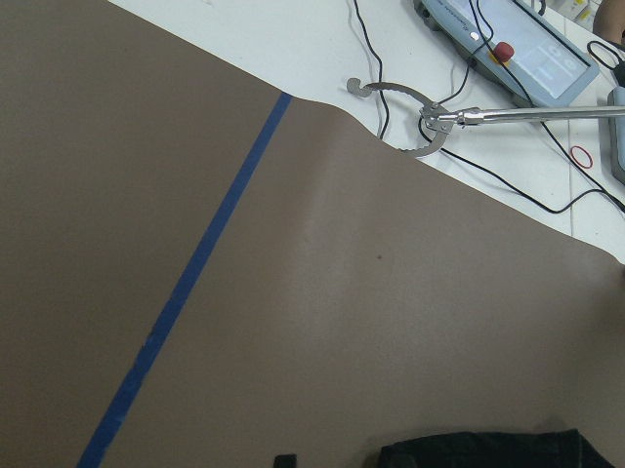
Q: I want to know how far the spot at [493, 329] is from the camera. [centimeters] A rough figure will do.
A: 36
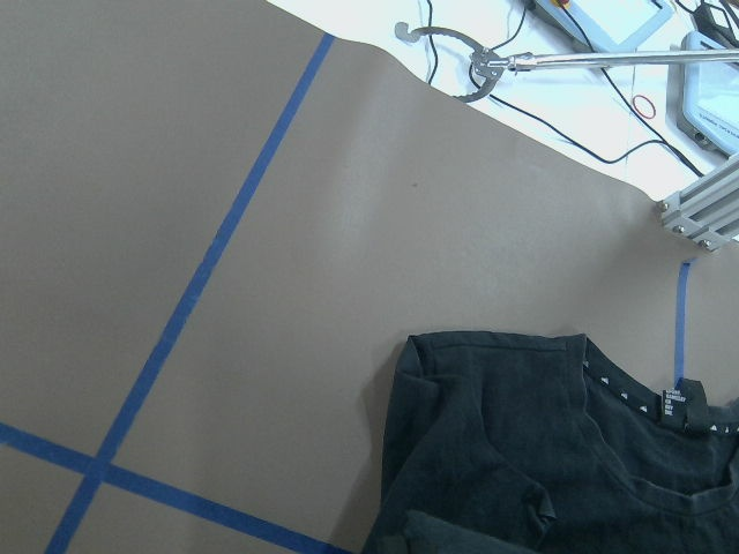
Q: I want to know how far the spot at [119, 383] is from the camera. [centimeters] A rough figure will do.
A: 33
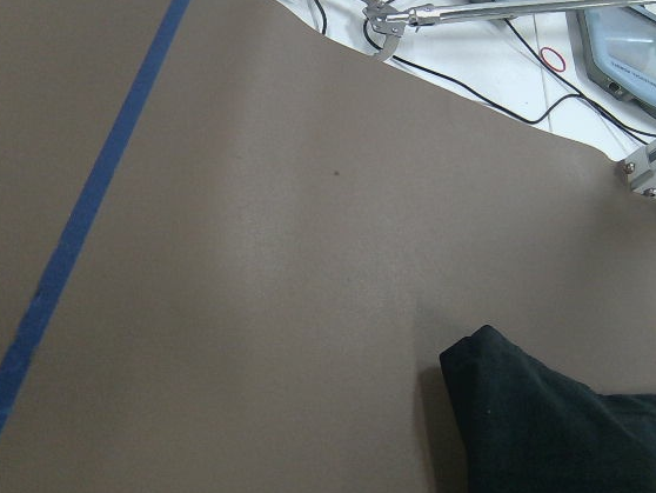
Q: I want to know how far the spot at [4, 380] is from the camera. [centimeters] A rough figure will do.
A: 22
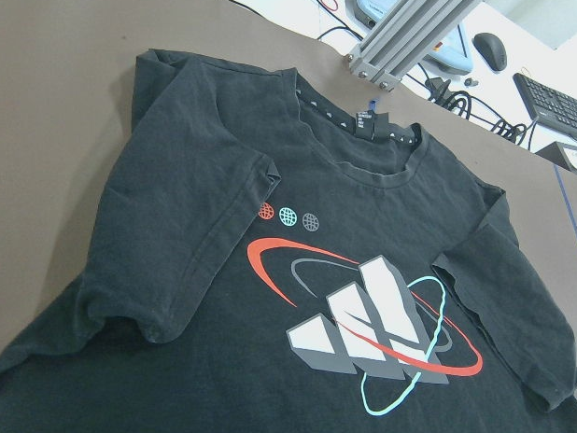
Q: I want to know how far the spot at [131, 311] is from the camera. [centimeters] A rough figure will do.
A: 24
